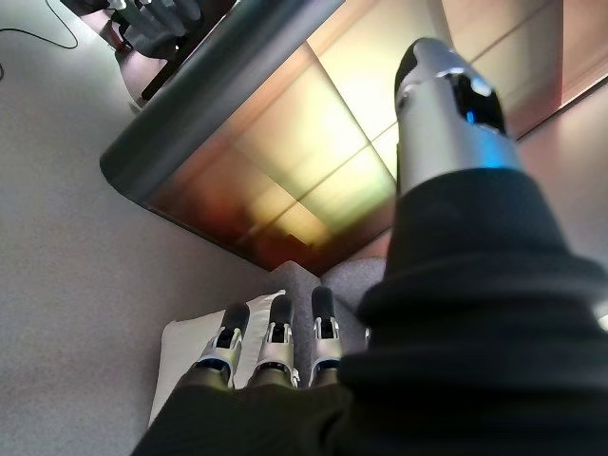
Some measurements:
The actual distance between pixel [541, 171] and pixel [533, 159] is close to 7.7 centimeters.
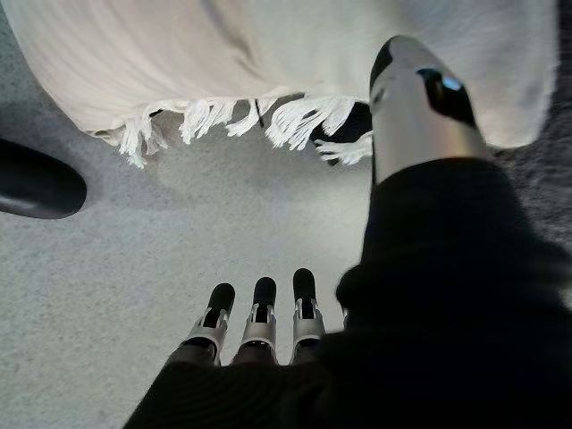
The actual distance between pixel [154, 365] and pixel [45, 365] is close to 12.0 centimeters.
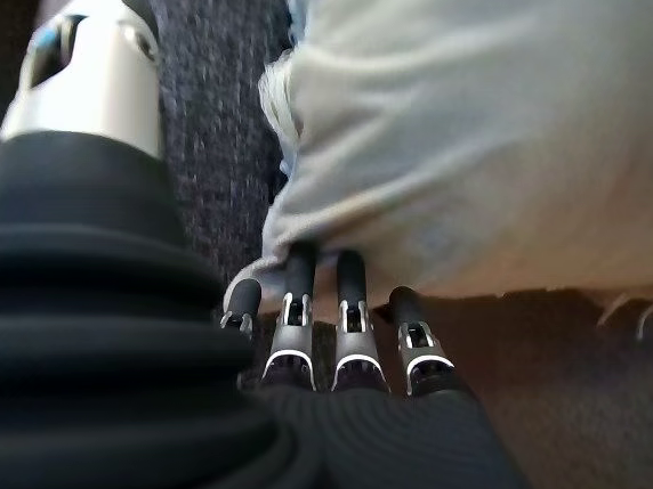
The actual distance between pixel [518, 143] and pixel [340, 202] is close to 5.8 centimeters.
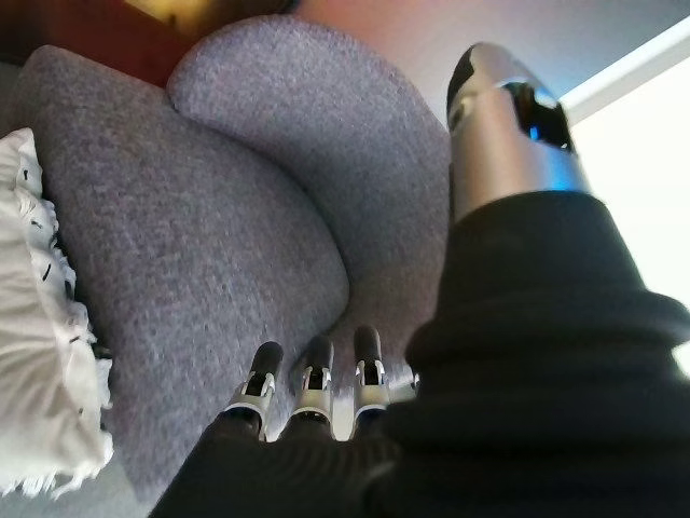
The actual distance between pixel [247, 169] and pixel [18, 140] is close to 33.2 centimeters.
